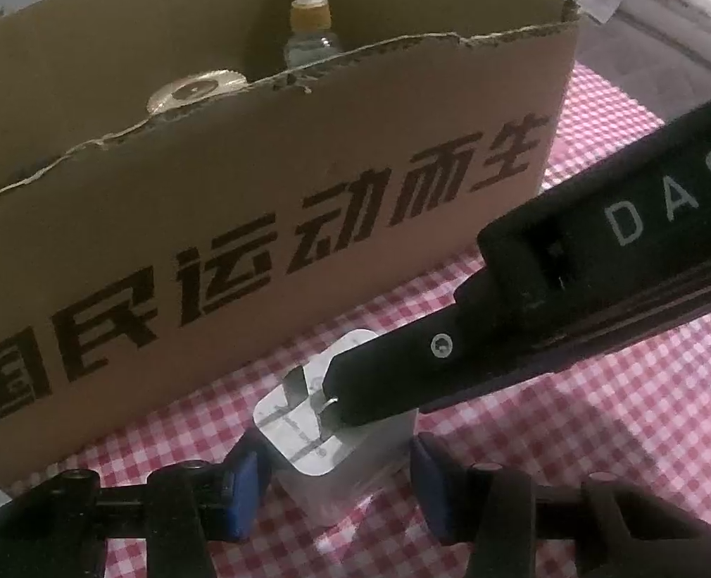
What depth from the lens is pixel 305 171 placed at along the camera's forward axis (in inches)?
5.71

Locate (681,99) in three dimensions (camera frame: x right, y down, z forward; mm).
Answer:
(385, -229, 509)

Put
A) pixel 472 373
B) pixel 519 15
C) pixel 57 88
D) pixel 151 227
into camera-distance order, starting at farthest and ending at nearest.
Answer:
1. pixel 57 88
2. pixel 519 15
3. pixel 151 227
4. pixel 472 373

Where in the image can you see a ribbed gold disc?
(194, 91)

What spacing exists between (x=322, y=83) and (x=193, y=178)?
0.132ft

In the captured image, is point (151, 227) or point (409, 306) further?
point (409, 306)

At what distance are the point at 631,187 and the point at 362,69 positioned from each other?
92mm

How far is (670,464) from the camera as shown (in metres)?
0.159

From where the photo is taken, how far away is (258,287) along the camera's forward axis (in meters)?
0.167

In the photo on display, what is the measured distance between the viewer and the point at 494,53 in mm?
152

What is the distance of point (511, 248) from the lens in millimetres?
68

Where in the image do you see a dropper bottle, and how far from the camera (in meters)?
(310, 19), 0.241 meters

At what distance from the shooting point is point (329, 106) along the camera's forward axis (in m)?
0.134

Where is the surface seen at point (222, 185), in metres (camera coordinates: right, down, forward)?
(-0.034, -0.027, 0.132)

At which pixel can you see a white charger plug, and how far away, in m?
[334,432], 0.117 m

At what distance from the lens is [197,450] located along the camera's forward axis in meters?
0.170

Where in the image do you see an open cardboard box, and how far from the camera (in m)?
(214, 249), 0.145 m

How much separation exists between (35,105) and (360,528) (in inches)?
11.33

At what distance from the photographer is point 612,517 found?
0.074 meters

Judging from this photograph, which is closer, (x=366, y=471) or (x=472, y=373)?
(x=472, y=373)

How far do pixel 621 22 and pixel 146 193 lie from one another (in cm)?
64.1
